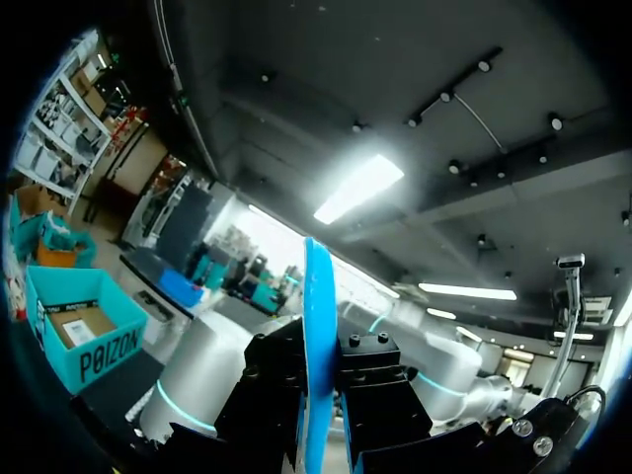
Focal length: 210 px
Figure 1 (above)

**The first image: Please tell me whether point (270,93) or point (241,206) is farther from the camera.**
point (241,206)

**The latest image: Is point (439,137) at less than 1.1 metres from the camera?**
no

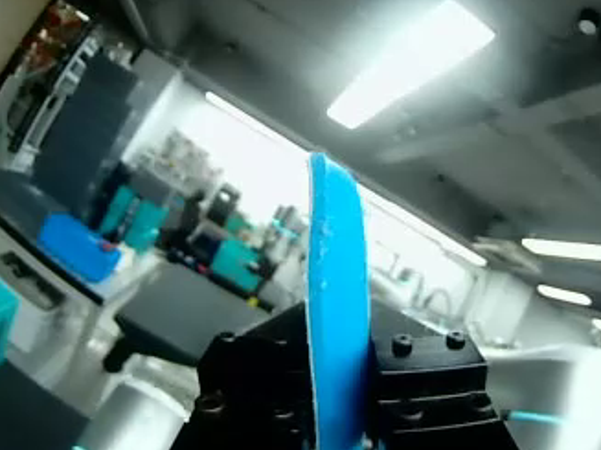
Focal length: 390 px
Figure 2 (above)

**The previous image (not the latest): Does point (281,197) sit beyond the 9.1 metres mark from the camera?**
no

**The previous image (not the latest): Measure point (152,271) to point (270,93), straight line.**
2.48 metres

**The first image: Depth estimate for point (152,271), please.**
1.29 metres

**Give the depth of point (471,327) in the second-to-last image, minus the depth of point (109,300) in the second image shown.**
3.30 metres

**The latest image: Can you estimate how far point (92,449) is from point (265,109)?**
4.45 metres

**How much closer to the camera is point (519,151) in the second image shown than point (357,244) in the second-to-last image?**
1.77 metres

